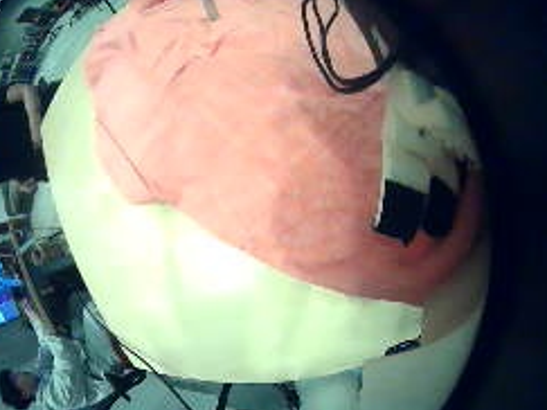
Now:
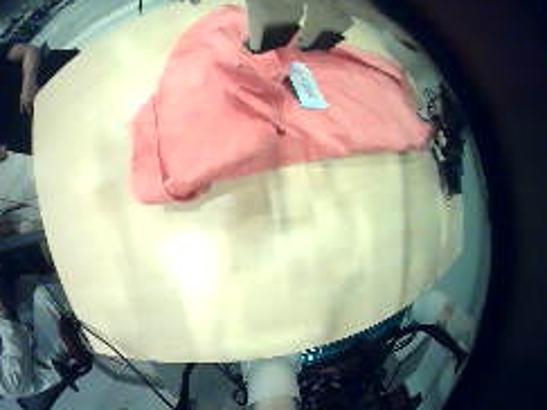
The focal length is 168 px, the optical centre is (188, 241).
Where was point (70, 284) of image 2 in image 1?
[101, 300]
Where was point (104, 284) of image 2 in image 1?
[129, 298]
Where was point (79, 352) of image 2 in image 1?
[128, 364]
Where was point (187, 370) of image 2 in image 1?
[225, 390]
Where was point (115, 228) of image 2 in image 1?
[127, 236]
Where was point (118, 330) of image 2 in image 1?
[151, 345]
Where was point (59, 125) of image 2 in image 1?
[63, 146]
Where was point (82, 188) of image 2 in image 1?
[91, 201]
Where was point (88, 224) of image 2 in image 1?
[104, 236]
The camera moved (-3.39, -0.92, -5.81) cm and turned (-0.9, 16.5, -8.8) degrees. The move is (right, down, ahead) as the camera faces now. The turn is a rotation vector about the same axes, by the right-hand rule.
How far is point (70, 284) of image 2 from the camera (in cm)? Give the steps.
In image 1: (101, 300)
Lens distortion: too large to triangulate
Depth by eye ≈ 33.5 cm
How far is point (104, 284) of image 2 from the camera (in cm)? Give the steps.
In image 1: (129, 298)
Lens distortion: too large to triangulate
Depth by eye ≈ 30.2 cm
